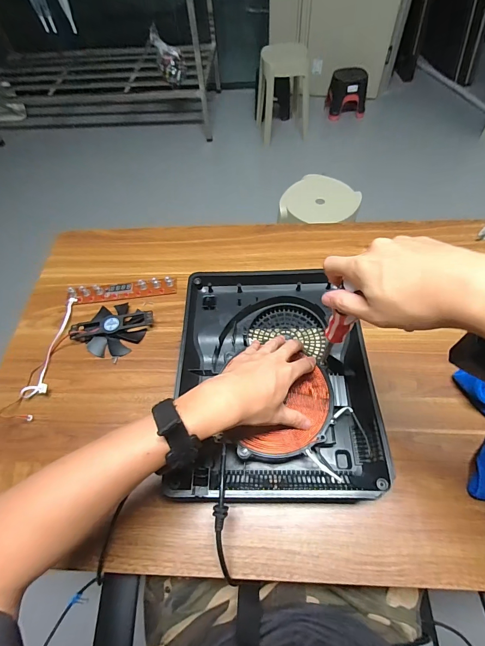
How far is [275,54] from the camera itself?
1.83 meters

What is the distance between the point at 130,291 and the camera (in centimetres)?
61.5

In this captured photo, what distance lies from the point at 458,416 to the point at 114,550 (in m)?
0.49

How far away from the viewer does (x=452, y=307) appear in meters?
0.23

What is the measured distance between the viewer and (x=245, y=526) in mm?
414

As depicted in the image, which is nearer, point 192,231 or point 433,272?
point 433,272

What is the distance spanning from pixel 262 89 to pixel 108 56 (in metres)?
0.95

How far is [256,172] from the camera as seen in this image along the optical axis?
2244mm

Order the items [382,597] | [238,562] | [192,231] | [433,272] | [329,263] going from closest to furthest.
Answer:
1. [433,272]
2. [329,263]
3. [238,562]
4. [382,597]
5. [192,231]

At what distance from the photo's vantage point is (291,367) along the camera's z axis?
0.40 meters

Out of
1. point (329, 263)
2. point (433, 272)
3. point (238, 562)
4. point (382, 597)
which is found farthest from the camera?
point (382, 597)

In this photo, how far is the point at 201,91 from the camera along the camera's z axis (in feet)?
6.59

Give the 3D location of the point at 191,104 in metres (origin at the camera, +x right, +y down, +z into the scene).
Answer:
(-0.340, -1.458, 2.193)

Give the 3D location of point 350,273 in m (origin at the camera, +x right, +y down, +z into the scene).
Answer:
(0.095, -0.044, 0.290)

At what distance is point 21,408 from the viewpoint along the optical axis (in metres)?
0.51

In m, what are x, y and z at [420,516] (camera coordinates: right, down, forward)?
(0.221, 0.240, 0.407)

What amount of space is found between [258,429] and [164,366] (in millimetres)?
202

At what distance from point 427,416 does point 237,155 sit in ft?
7.30

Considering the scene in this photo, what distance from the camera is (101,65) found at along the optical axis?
2.01 m

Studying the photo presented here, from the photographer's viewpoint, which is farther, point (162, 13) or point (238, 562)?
point (162, 13)

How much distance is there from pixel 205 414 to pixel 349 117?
2716mm

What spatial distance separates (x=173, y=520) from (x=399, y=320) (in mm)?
372

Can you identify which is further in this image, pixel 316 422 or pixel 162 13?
pixel 162 13
